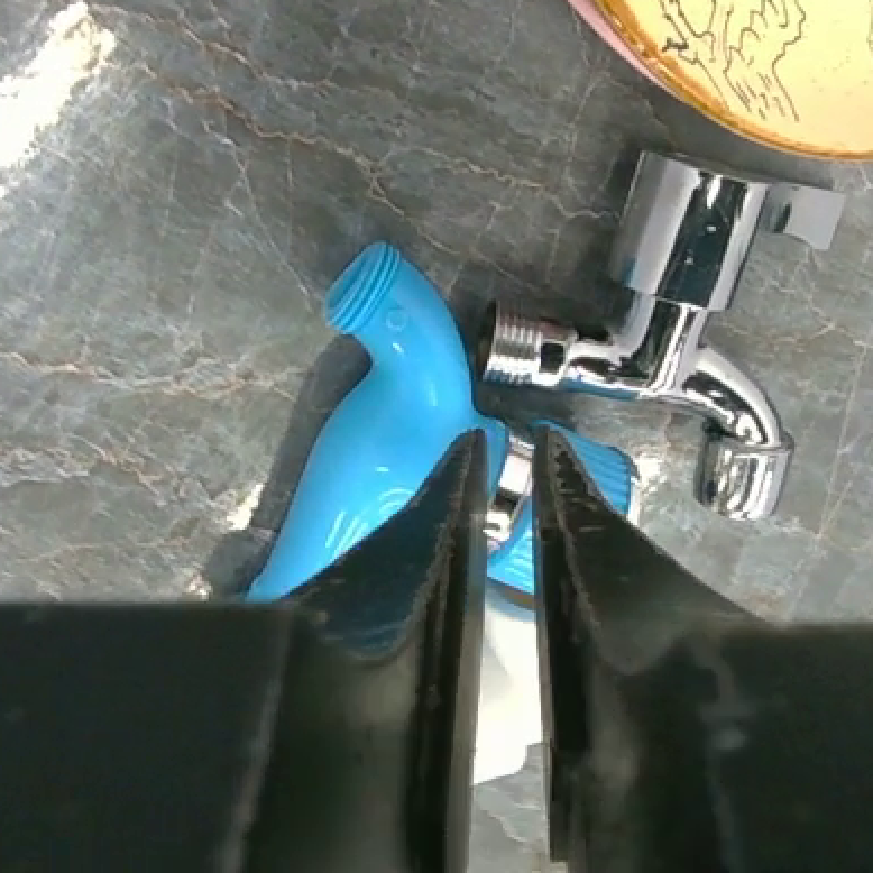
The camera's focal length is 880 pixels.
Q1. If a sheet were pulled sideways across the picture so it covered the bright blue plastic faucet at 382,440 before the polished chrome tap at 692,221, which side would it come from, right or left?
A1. left

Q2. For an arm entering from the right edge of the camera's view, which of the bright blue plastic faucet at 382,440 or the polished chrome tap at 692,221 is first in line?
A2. the polished chrome tap

